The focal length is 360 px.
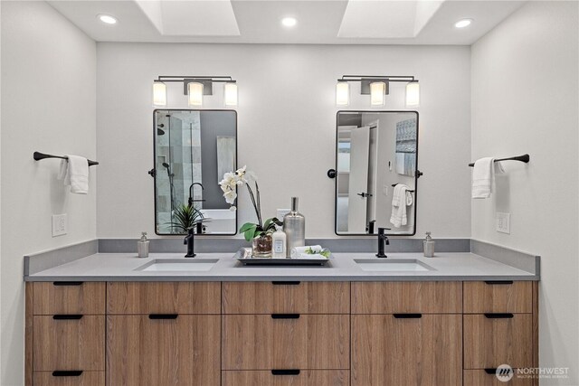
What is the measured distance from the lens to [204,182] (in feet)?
8.00

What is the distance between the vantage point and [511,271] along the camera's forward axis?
191 centimetres

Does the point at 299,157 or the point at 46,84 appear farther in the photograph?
the point at 299,157

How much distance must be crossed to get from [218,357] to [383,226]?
132 centimetres

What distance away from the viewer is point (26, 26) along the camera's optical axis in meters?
1.80

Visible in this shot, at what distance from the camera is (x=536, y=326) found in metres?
1.84

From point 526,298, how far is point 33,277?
2471 mm

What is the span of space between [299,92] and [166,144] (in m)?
0.96

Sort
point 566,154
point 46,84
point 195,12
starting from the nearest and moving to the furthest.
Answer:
point 566,154
point 46,84
point 195,12

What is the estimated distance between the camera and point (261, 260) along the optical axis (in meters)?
2.05

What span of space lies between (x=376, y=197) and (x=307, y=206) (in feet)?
1.55

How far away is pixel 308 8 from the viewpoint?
2008 mm

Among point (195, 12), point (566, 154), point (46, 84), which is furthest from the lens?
point (195, 12)

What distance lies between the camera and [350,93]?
8.14 ft

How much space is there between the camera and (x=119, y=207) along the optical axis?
247 centimetres

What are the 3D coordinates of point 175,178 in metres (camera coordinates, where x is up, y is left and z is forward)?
(0.10, 0.76, 2.45)

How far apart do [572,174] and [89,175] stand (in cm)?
268

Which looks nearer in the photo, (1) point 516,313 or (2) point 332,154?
(1) point 516,313

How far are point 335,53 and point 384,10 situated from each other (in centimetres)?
40

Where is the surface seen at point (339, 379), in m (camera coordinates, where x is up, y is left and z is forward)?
(-0.93, -0.25, 1.82)

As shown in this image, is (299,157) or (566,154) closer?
(566,154)

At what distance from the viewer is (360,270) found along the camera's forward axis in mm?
1925

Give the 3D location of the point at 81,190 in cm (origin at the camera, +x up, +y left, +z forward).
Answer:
(2, 116, 204)
